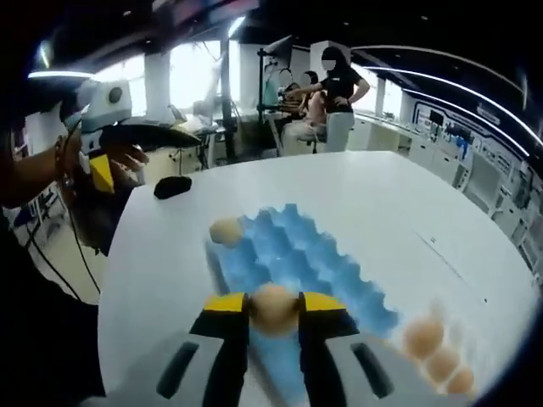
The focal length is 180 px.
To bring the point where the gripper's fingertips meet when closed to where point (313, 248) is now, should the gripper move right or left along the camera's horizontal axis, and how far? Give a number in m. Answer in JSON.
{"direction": "right", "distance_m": 0.040}

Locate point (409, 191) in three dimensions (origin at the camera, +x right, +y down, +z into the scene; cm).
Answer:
(41.4, -5.4, 42.9)

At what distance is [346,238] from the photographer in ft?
0.91

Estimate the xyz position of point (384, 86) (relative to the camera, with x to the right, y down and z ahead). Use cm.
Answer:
(377.4, -416.0, 412.4)

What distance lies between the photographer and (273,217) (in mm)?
272

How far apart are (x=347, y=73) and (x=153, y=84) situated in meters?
4.01

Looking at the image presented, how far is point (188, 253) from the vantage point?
0.24 metres

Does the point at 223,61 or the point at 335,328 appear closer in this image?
the point at 335,328

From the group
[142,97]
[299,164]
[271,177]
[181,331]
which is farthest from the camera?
[142,97]

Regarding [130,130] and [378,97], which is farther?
[378,97]

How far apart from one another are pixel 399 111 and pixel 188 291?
7393 mm

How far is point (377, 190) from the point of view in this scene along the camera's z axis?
0.42 m

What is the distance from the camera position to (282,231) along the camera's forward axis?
24.0 centimetres

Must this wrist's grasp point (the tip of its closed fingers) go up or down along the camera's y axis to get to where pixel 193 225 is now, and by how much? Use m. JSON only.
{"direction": "up", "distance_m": 0.025}

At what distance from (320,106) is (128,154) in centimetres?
199.1

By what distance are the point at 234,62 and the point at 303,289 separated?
15.340 feet

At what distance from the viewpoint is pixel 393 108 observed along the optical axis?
4557 mm

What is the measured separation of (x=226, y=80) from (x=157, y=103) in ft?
12.94

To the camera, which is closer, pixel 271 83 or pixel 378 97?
pixel 271 83

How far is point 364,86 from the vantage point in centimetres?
112.7

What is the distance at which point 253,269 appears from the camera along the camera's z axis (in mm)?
193

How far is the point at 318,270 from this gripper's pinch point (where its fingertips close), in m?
0.07

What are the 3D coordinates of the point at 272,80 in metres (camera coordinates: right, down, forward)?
(-0.010, -1.233, 1.385)

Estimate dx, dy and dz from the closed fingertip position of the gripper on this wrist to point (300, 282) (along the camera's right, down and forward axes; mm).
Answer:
(18, 27, 57)

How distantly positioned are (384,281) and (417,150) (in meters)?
2.58

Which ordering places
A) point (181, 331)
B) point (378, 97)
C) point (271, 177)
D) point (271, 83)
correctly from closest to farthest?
1. point (181, 331)
2. point (271, 177)
3. point (271, 83)
4. point (378, 97)

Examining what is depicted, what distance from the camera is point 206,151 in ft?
6.19
